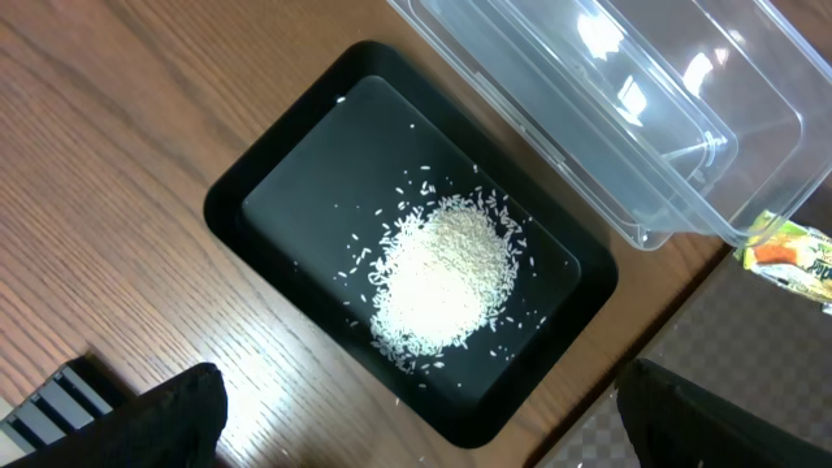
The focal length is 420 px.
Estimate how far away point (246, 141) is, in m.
0.34
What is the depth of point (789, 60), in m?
0.29
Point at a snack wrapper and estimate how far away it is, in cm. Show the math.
Position in the image: (789, 259)
Opposite edges: (781, 285), (811, 229)
Size in pixels = sqrt((811 - 781)^2 + (285 - 229)^2) = 64 px
Real size: about 5.4 cm
Distance = focal length * real size / size in pixels = 420 * 5.4 / 64 = 35.4 cm
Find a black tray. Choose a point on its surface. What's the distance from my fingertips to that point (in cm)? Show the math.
Where the fingertips would meet: at (414, 384), depth: about 9.5 cm
Black tray: at (373, 125), depth: about 34.8 cm
Forward = object depth - fingertip depth = 34.8 - 9.5 = 25.3 cm
Right of the fingertips: about -3.6 cm
Down from the fingertips: about -12.4 cm
Total distance = sqrt(forward^2 + right^2 + down^2) = sqrt(25.3^2 + (-3.6)^2 + (-12.4)^2) = 28.4 cm
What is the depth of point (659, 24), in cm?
34.0
